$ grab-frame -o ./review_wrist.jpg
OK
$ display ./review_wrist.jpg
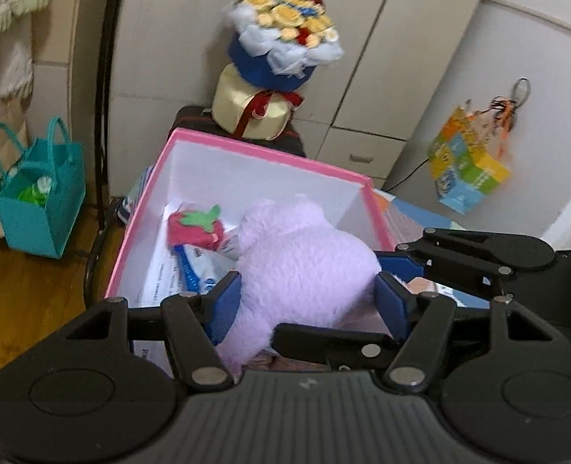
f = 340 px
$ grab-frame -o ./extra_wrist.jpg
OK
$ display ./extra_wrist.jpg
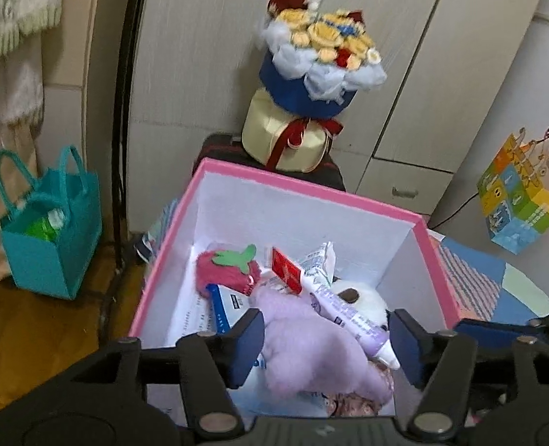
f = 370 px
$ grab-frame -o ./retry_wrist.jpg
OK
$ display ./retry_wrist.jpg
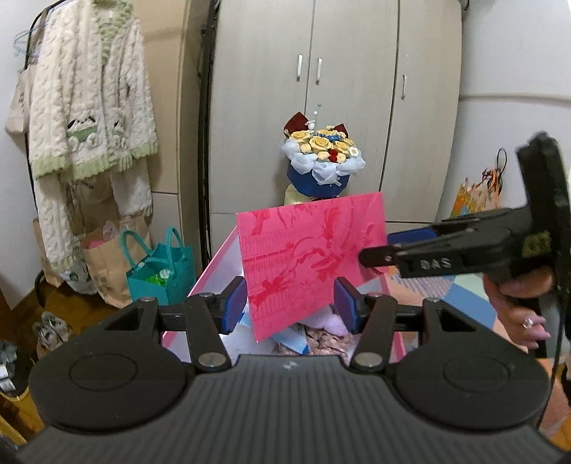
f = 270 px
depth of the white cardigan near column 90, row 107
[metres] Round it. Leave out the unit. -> 0.59
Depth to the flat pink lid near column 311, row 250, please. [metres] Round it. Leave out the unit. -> 0.20
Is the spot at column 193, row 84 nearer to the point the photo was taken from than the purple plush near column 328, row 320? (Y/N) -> N.
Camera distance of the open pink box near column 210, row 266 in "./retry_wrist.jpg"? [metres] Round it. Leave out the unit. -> 0.28
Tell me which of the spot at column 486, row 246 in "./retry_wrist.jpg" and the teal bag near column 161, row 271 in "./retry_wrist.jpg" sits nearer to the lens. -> spot at column 486, row 246 in "./retry_wrist.jpg"
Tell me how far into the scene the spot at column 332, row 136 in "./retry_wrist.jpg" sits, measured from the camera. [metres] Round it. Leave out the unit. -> 0.78
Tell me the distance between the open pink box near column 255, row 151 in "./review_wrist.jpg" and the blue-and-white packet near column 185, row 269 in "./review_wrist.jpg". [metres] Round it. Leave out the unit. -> 0.13
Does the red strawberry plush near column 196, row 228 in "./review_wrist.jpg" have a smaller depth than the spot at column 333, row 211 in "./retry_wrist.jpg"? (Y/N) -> N.
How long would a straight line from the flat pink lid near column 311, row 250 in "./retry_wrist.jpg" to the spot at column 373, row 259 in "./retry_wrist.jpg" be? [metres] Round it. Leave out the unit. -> 0.06
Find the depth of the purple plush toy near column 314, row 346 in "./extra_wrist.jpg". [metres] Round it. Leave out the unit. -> 0.19
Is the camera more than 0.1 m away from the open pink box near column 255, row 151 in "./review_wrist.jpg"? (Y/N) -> Y.
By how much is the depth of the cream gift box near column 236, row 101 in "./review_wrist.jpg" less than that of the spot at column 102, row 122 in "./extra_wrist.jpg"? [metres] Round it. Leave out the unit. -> 0.33
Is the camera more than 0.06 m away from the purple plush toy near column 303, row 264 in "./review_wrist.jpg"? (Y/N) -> Y.
